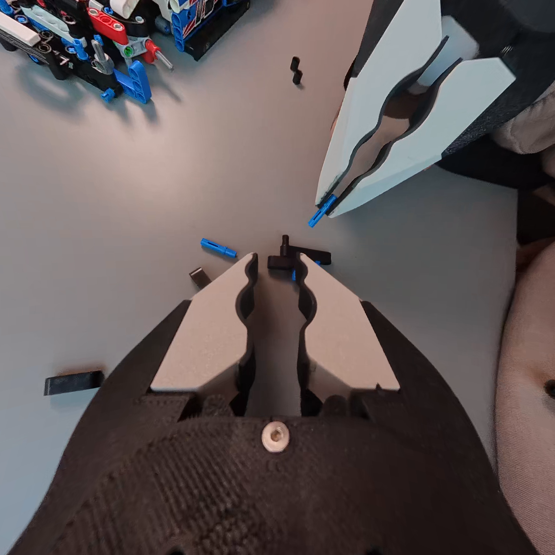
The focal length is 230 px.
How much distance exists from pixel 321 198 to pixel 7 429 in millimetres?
198

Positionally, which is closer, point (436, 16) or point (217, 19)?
point (436, 16)

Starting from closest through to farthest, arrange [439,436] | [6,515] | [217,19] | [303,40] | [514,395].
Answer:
[439,436] → [6,515] → [514,395] → [217,19] → [303,40]

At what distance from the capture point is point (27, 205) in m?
0.136

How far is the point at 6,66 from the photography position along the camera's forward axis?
0.152 m

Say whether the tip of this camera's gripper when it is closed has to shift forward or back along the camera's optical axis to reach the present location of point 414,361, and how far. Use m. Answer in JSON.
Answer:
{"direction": "back", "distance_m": 0.081}

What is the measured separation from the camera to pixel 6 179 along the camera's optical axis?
136 millimetres

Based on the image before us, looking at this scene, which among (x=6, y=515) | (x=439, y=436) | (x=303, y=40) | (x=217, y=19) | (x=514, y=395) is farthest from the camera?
(x=303, y=40)

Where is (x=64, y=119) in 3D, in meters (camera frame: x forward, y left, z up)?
(0.154, 0.141, 0.104)

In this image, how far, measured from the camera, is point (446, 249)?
0.209 meters

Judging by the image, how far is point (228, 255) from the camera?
0.521 feet

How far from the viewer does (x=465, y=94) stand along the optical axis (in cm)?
11.3

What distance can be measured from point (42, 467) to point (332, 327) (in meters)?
0.152

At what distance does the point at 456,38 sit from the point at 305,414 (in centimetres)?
22.3

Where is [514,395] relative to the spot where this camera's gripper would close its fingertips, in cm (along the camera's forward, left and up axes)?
(2.3, -17.9, -10.3)

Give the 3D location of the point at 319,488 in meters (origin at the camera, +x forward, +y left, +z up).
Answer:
(0.043, -0.008, -0.039)

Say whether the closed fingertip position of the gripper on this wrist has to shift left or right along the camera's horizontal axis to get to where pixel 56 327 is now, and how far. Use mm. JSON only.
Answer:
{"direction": "left", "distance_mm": 119}

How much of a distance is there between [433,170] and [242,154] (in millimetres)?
190

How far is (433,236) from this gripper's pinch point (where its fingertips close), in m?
0.153

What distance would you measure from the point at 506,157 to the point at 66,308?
15.26 inches

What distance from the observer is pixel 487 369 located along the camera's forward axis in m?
0.187

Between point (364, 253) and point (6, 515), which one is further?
point (364, 253)

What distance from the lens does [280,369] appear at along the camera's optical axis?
0.149m

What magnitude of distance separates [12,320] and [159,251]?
79mm

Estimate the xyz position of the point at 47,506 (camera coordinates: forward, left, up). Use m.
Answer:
(0.043, 0.043, -0.043)

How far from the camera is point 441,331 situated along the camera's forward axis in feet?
0.609

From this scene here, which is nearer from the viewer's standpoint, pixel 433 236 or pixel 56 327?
pixel 56 327
